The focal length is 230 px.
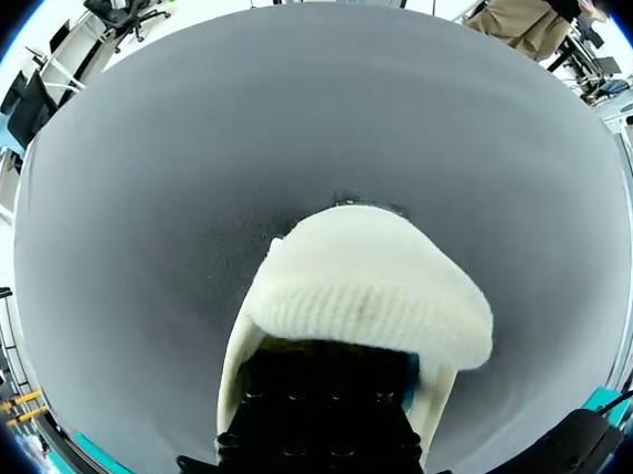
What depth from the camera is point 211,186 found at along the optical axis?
5.91 inches

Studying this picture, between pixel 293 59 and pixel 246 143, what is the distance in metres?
0.093

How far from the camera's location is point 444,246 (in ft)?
0.466

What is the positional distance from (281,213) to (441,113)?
15.2cm

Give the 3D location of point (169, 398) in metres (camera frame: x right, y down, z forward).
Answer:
(-0.129, 0.140, 0.136)

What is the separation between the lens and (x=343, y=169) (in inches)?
5.85

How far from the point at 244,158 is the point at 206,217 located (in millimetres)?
49

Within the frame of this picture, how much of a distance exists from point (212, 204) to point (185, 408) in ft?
0.570

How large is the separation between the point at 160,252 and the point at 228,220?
0.205 ft

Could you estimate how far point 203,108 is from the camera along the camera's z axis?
0.157m

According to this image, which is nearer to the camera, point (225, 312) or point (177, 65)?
point (225, 312)

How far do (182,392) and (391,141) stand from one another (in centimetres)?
25.5

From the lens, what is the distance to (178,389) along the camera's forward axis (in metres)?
0.137

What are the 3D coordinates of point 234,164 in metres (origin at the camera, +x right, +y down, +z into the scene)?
(-0.057, -0.051, 0.151)

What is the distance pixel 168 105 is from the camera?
15.9 cm

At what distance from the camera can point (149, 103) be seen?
16.1cm

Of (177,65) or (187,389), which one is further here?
(177,65)

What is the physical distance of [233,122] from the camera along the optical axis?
15.4 cm

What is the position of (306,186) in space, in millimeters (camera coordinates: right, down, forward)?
(-6, -33, 148)

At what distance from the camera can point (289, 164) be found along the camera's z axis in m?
0.150
